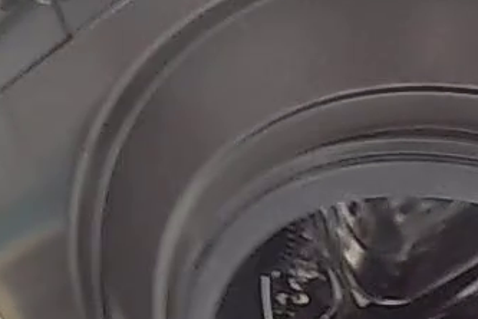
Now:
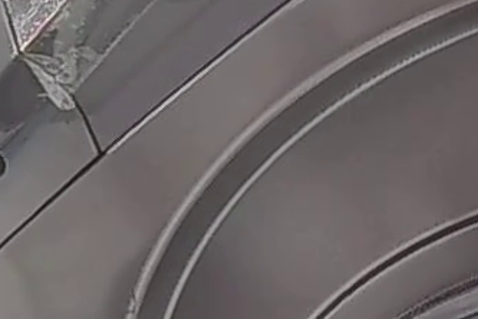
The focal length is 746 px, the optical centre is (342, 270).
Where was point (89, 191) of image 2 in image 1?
[60, 64]
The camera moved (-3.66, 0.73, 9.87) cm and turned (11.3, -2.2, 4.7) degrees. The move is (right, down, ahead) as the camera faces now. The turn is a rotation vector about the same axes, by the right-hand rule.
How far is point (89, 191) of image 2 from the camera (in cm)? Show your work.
Same point in image 1: (60, 64)
Lens distortion: too large to triangulate
Estimated depth ≈ 24.0 cm
